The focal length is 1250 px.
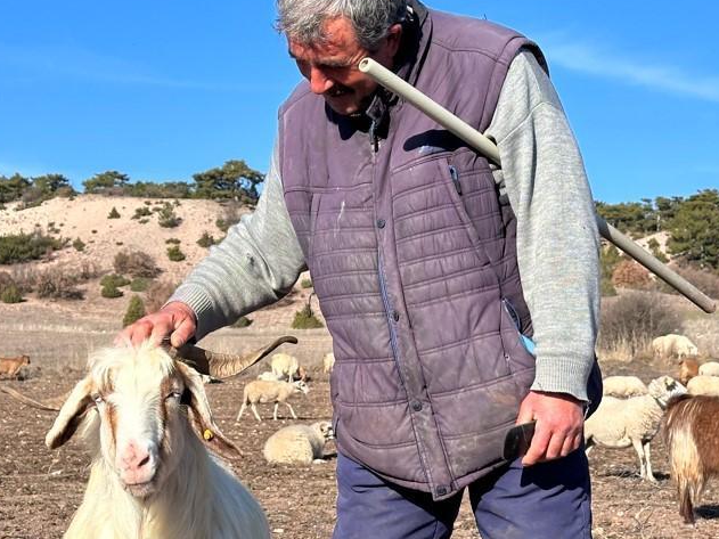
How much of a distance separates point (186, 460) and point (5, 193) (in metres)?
75.6

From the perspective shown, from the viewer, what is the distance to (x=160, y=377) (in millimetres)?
3425

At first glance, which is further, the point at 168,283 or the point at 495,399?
the point at 168,283

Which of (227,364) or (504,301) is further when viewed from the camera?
(227,364)

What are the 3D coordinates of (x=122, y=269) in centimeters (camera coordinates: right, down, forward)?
(-1046, 0, 5534)

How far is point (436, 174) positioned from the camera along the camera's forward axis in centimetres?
310

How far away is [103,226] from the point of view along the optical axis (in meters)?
64.0

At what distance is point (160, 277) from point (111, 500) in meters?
52.4

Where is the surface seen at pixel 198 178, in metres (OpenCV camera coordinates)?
(-9.90, -5.62, 77.37)

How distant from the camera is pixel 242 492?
14.4 feet

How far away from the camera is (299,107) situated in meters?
3.51

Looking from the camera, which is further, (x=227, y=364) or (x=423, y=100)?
(x=227, y=364)

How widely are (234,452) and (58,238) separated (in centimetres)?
6042

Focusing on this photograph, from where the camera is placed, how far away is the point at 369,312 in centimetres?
321

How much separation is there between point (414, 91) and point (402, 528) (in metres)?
1.12

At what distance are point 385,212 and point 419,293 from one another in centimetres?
22

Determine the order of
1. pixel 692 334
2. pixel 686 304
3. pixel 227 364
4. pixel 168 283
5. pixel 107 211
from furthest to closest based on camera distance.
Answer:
pixel 107 211
pixel 168 283
pixel 686 304
pixel 692 334
pixel 227 364

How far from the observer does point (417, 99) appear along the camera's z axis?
3.00 m

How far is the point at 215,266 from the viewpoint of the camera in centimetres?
369

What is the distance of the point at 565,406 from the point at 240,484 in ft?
6.12

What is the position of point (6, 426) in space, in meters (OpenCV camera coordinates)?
(-4.61, 2.05, 16.34)

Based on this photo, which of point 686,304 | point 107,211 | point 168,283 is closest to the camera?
point 686,304

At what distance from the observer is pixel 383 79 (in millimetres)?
3021
